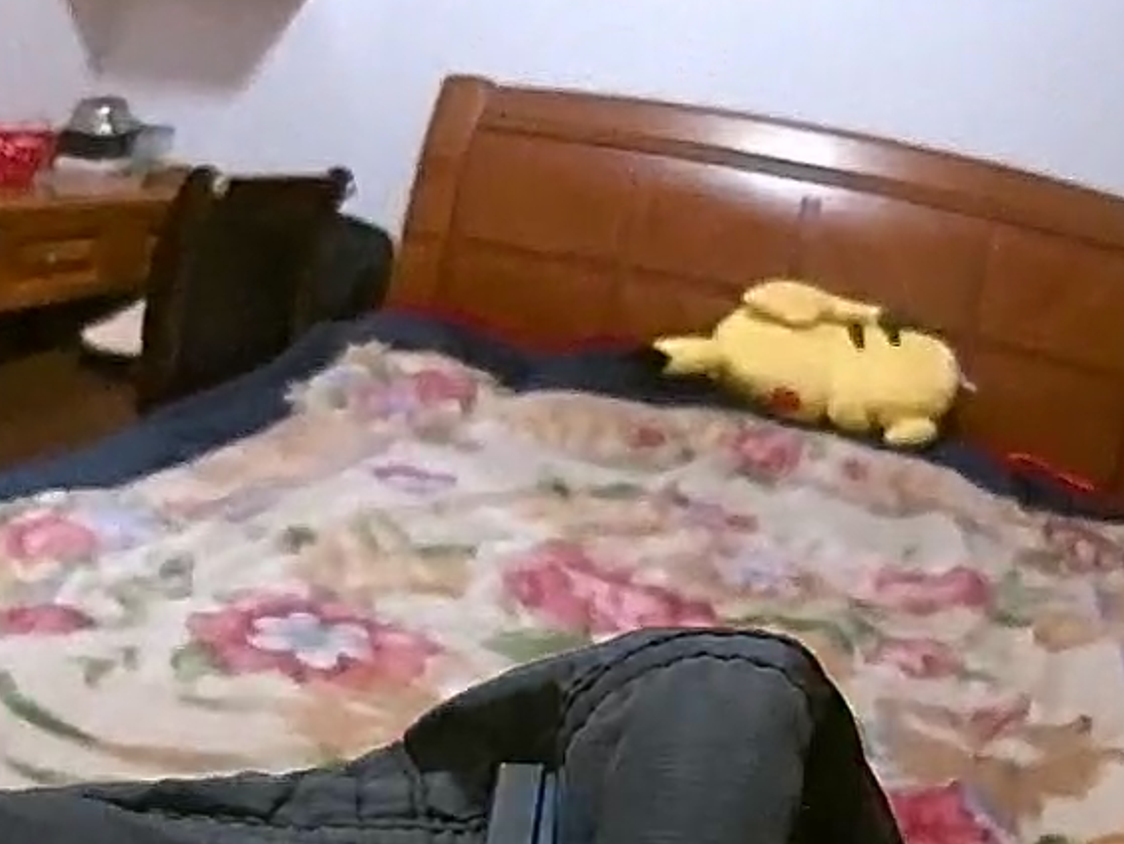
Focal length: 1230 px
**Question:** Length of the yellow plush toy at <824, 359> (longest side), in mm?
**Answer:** 407mm

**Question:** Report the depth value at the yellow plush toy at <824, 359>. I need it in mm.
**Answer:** 1886mm

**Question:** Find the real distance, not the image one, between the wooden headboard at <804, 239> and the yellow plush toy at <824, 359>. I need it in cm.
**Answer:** 30.1cm

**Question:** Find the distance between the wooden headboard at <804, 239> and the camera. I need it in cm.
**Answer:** 208.2cm

